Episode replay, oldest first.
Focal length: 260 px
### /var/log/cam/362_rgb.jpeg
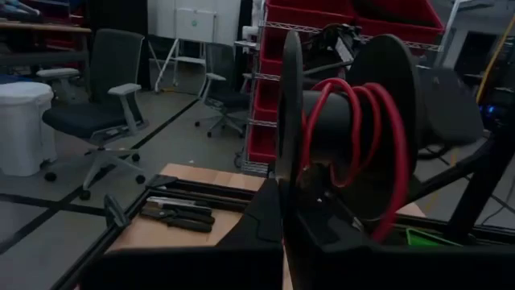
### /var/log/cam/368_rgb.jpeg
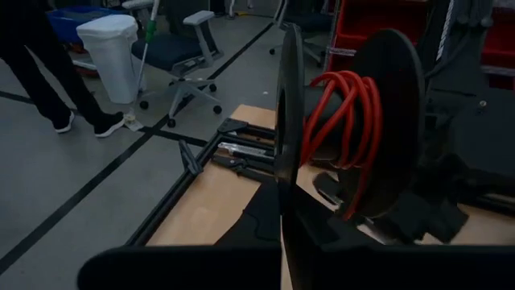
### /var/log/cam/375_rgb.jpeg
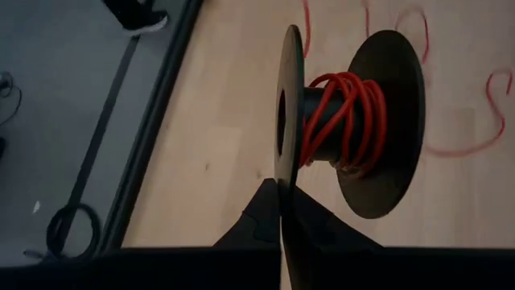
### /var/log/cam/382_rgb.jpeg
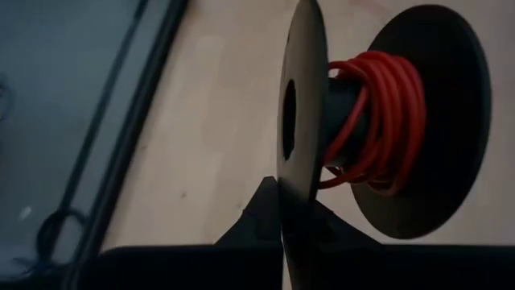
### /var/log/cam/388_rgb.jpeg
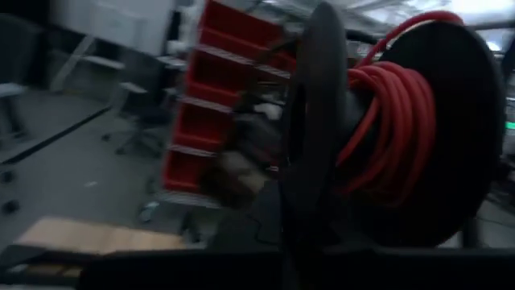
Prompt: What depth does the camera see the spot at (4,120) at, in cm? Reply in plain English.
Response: The camera's distance to the spot at (4,120) comes out to 137 cm.

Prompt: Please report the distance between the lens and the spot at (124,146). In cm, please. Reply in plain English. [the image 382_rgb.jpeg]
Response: The range from the camera to the spot at (124,146) is 34 cm.

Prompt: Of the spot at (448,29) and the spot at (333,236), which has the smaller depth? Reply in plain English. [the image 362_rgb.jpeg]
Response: Of the spot at (448,29) and the spot at (333,236), nearest the camera position is the spot at (333,236).

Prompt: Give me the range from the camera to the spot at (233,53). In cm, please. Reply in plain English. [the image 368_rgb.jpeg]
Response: The spot at (233,53) appears at a camera distance of 314 cm.

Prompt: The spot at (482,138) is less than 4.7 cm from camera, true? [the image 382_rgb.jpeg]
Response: No.

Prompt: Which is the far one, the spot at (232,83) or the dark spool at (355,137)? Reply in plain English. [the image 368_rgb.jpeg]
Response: Between the dark spool at (355,137) and the spot at (232,83), the one that lies farther from the camera is the spot at (232,83).

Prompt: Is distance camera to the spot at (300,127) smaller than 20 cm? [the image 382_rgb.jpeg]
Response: Yes.

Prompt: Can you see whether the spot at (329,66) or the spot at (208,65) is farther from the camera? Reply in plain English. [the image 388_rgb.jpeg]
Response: Comparing how far the spot at (329,66) and the spot at (208,65) are from the camera, the farther is the spot at (208,65).

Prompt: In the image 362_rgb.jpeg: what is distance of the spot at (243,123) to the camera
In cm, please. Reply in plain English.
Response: The range from the camera to the spot at (243,123) is 327 cm.

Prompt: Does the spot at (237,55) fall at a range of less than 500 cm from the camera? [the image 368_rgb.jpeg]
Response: Yes.

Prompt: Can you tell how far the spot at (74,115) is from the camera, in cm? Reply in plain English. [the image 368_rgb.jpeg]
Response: The range from the camera to the spot at (74,115) is 207 cm.

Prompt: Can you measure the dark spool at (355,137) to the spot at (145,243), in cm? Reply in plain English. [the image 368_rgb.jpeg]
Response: Straight-line distance, the dark spool at (355,137) to the spot at (145,243): 42 cm.

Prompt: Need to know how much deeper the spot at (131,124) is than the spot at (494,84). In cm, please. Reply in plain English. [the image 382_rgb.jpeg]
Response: The range offset of the spot at (131,124) beyond the spot at (494,84) is 8 cm.

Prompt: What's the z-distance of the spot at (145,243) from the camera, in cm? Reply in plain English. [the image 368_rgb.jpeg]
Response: The z-distance from the camera to the spot at (145,243) is 42 cm.

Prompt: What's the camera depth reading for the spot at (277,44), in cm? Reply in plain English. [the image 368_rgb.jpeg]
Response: The range from the camera to the spot at (277,44) is 343 cm.

